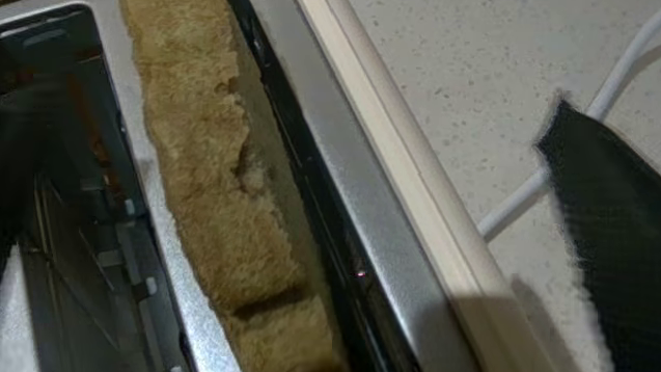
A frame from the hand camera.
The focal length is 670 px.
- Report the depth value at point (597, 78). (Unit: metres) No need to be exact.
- 0.38 m.
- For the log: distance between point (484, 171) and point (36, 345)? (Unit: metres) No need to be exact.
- 0.26 m.
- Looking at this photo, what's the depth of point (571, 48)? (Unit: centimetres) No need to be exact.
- 39 cm.
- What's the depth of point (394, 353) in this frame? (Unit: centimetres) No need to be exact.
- 14 cm.
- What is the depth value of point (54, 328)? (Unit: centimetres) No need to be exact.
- 13 cm.
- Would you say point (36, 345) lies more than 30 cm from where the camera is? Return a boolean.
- False
